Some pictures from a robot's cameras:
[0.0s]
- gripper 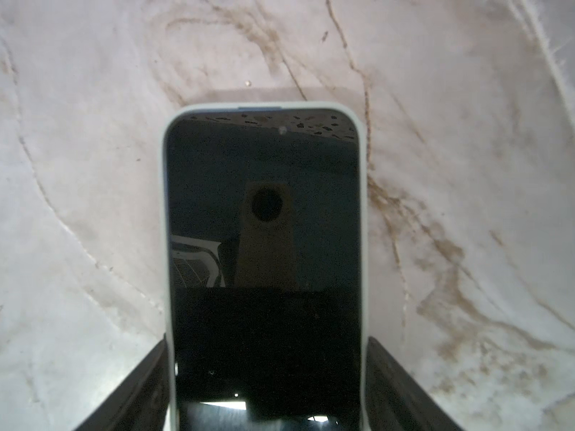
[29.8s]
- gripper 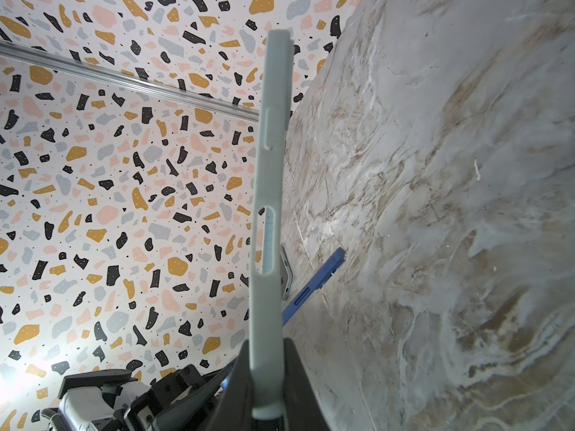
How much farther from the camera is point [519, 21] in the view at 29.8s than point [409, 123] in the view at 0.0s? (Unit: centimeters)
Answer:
10.1 centimetres
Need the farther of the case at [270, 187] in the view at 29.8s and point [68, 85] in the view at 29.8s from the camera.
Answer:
point [68, 85] in the view at 29.8s
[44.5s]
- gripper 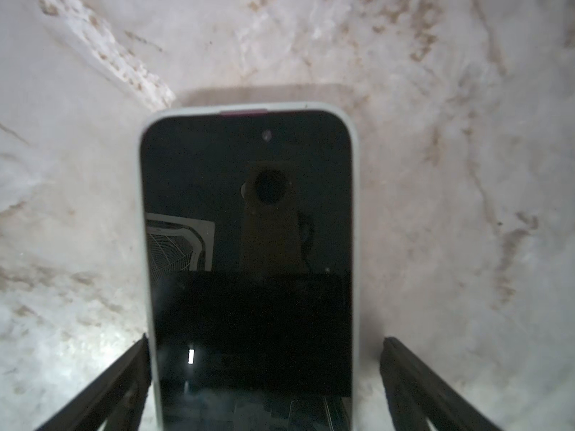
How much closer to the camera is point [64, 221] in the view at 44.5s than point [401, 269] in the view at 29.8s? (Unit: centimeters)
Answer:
19.1 centimetres
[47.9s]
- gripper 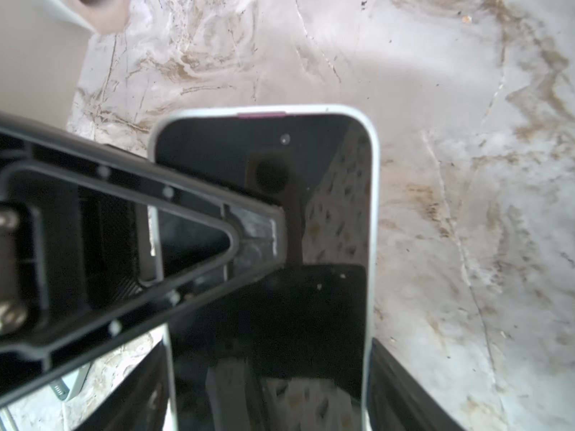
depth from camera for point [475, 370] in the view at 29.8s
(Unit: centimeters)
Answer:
19.5 centimetres
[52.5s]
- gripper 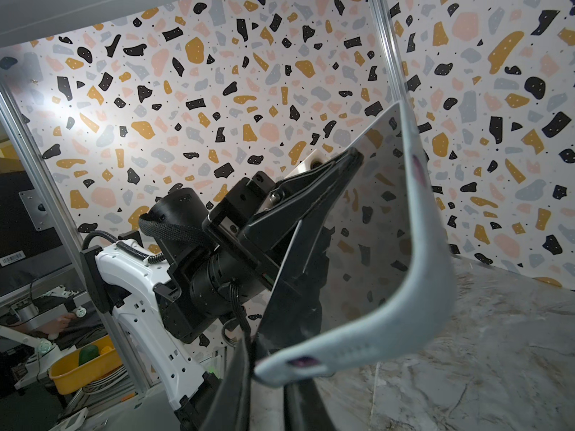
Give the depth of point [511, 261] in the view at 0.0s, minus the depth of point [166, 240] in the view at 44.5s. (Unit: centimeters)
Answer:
2.8 centimetres
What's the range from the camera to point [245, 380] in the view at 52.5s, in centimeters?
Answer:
7.0 centimetres
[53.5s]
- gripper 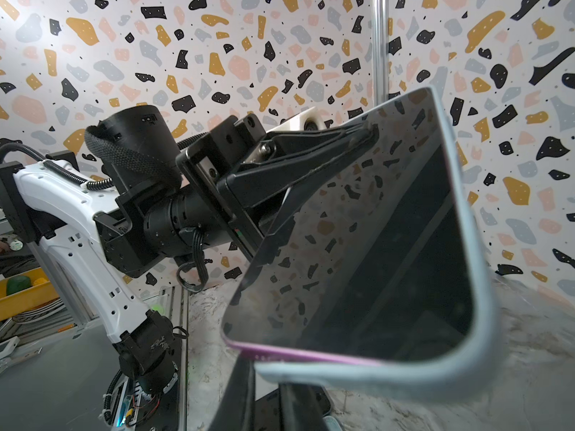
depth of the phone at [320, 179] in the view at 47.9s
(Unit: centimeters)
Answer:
8.0 centimetres
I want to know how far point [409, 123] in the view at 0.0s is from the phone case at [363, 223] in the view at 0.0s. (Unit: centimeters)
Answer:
4.3 centimetres
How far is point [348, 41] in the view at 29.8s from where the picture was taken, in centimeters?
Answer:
50.3 centimetres
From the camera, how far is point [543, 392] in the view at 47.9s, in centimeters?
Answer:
13.1 centimetres
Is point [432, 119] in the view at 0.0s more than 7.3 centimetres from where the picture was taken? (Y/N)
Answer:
Y
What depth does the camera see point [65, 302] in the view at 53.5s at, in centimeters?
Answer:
61.1 centimetres
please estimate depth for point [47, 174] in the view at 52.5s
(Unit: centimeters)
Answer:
58.1 centimetres
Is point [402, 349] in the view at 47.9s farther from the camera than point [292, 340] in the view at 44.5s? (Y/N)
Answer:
Y
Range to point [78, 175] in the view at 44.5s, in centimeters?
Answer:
8.5 centimetres
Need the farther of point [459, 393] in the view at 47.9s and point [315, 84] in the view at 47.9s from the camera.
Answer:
point [315, 84] in the view at 47.9s
